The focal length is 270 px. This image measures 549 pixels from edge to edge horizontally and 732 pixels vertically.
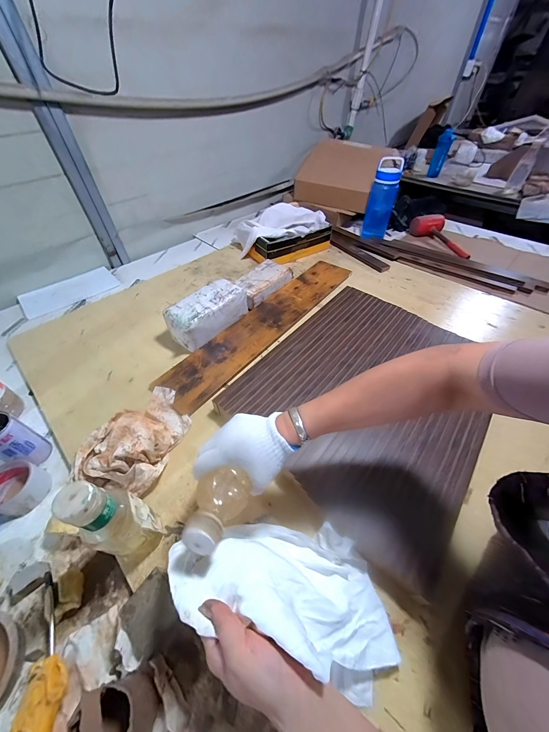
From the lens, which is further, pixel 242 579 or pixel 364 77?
pixel 364 77

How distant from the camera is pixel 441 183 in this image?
1.78 metres

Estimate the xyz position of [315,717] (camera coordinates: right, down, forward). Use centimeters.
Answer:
(3.5, 30.0, 22.6)

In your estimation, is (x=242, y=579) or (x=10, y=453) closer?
(x=242, y=579)

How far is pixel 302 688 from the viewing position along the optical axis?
23.9 centimetres

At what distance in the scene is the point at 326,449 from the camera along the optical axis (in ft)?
1.60

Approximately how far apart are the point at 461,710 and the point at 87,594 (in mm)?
514

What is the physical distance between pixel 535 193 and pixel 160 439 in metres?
2.20

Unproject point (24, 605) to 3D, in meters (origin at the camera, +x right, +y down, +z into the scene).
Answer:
(-0.370, 0.355, 0.393)

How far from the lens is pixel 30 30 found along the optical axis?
0.65m

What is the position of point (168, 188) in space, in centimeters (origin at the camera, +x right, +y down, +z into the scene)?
(-45.0, -75.4, 112.4)

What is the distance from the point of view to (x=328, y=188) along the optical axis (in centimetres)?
118.8

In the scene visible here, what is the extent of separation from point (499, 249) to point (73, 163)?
1.59 metres

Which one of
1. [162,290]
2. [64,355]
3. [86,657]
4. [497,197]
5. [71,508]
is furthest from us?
[497,197]

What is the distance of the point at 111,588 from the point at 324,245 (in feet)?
3.80

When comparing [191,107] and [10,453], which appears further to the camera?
[191,107]

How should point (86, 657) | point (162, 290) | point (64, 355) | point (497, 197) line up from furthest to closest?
1. point (497, 197)
2. point (162, 290)
3. point (64, 355)
4. point (86, 657)

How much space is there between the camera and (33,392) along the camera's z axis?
64.0 centimetres

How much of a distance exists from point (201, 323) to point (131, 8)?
1.19m

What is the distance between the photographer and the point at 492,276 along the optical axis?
36.73 inches

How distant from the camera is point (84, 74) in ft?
2.40

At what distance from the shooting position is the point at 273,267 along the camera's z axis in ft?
2.92
